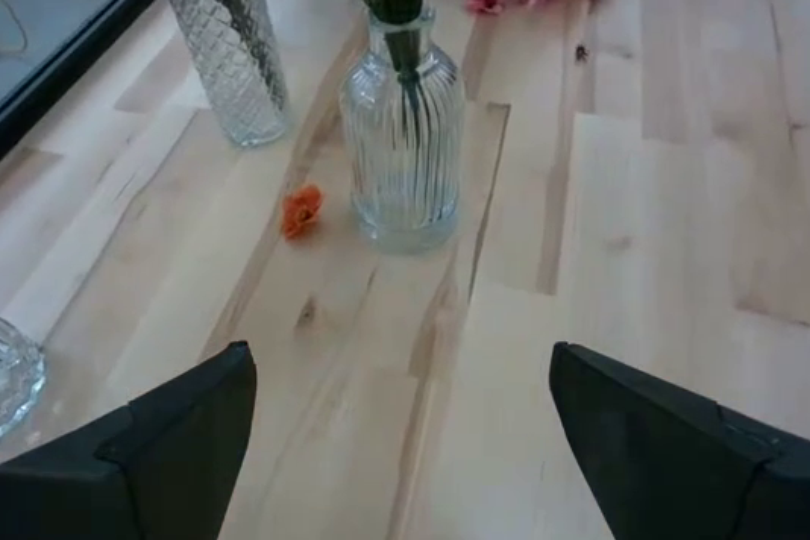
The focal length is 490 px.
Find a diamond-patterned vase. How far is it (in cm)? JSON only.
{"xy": [228, 31], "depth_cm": 28.7}
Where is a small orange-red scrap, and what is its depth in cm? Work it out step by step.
Position in the image: (302, 204)
Endpoints: (300, 235), (303, 186)
Size in the image = √((303 − 300)² + (235 − 186)²) = 49 px
Real size ≈ 3.0 cm
Distance from the camera = focal length × real size / size in the image = 490 × 3.0 / 49 = 30.0 cm
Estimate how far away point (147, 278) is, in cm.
29.4
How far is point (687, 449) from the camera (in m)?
0.068
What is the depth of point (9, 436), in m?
0.247
